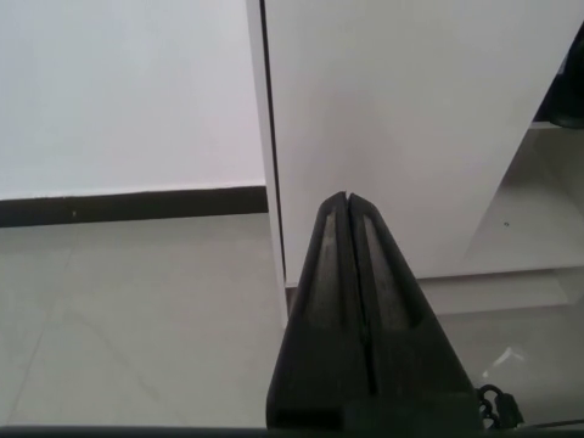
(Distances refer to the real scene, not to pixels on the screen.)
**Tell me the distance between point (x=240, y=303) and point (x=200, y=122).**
~0.297 metres

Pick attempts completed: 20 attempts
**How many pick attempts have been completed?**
20 pick attempts have been completed.

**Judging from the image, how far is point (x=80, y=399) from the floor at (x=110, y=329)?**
~0.106 metres

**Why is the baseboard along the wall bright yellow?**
The baseboard isn't bright yellow; it is dark, close to black.

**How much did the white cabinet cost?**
Can't tell from the photo.

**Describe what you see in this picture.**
A black gripper points toward a white cabinet or panel standing on a pale, shiny floor, with a white wall and a dark baseboard to the left.

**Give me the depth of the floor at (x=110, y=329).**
~0.641 metres

